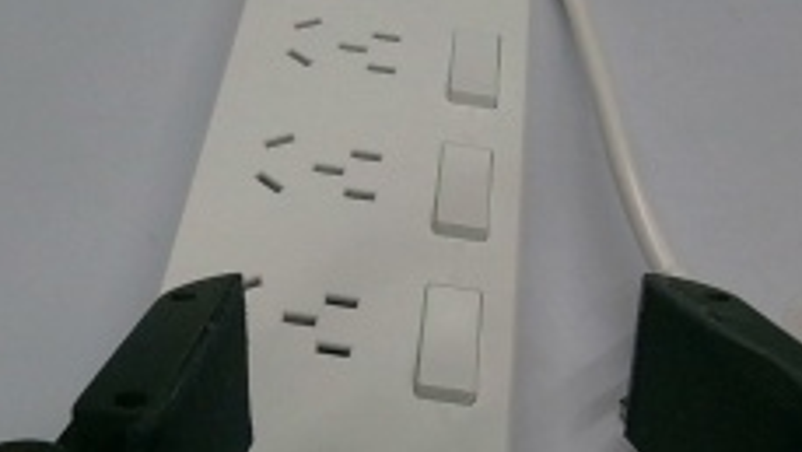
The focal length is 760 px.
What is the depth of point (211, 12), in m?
0.25
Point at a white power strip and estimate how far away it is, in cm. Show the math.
Pixel: (351, 204)
Endpoints: (179, 227), (515, 243)
Size in pixels = √((515 - 179)² + (243 - 227)²) = 336 px
Real size ≈ 8.3 cm
Distance = focal length × real size / size in pixels = 760 × 8.3 / 336 = 18.8 cm
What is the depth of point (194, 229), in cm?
18.6
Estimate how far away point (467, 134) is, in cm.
20.5
